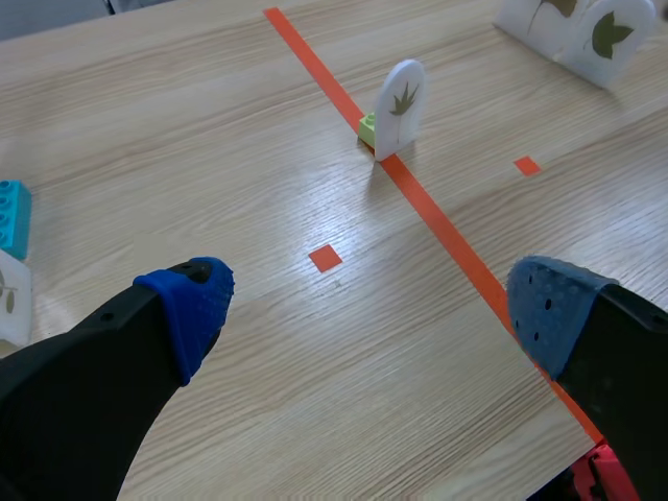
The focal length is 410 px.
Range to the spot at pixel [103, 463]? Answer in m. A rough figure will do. 0.08
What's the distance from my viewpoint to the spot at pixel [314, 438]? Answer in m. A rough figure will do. 0.27
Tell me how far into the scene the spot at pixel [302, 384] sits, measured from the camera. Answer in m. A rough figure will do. 0.28
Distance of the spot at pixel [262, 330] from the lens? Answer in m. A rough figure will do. 0.30
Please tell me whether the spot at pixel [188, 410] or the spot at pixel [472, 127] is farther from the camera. spot at pixel [472, 127]
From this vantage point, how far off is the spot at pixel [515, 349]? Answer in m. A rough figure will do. 0.30
